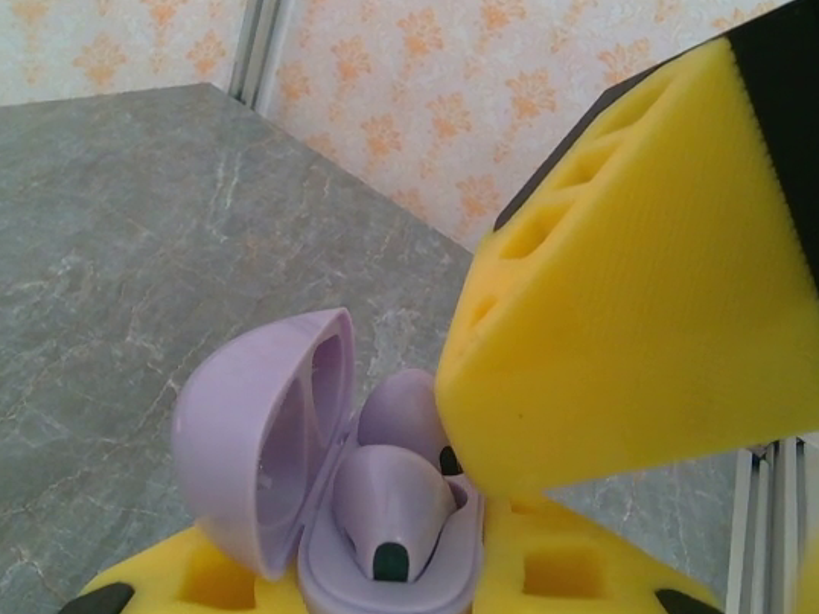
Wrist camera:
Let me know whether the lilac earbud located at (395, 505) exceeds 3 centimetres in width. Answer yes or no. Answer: no
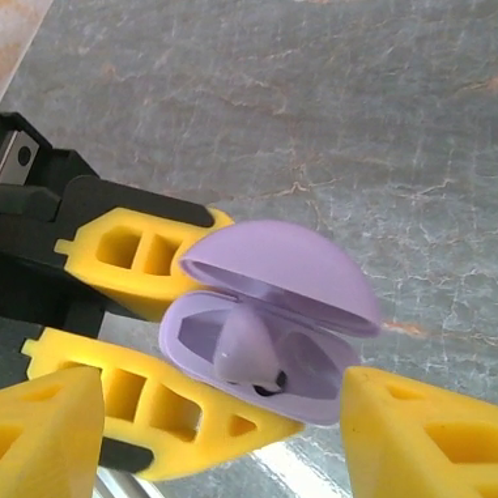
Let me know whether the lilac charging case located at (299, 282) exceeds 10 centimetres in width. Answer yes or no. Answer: no
